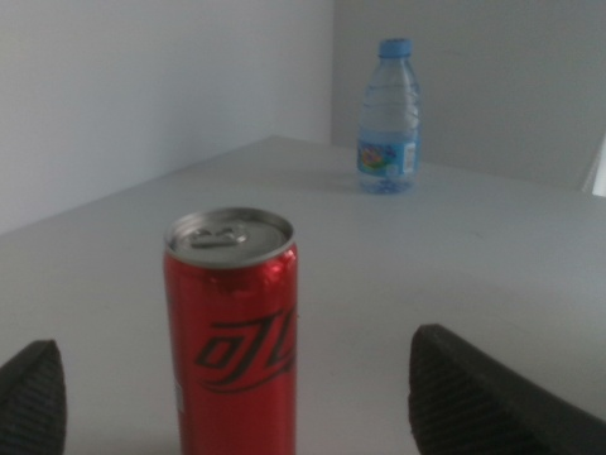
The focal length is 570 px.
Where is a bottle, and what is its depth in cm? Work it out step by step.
Pixel: (389, 114)
Edges: (388, 39), (388, 192)
Span in pixels = 192 - 39 = 153 px
Physical span: about 16.0 cm
Distance = focal length * physical span / span in pixels = 570 * 16.0 / 153 = 59.6 cm
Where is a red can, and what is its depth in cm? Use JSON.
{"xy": [229, 316], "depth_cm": 20.5}
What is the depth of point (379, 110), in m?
0.608
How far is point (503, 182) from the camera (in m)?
0.648
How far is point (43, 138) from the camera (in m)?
0.625
